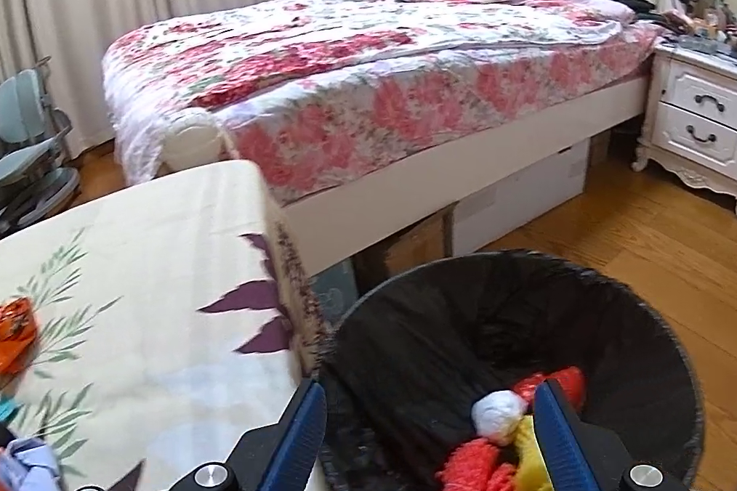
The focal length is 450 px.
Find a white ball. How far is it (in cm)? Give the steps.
Position in the image: (498, 410)
Endpoints: (484, 437), (509, 390)
Span in pixels = sqrt((509 - 484)^2 + (437 - 390)^2) = 53 px
Physical span: about 4.4 cm
Distance from the camera = focal length * physical span / span in pixels = 450 * 4.4 / 53 = 37.4 cm
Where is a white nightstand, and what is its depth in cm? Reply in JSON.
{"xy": [706, 120], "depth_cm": 138.1}
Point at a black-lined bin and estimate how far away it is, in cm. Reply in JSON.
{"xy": [647, 333], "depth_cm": 32.8}
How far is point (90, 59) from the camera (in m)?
1.897
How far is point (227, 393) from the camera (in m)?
0.207
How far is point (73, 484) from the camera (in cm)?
15.1
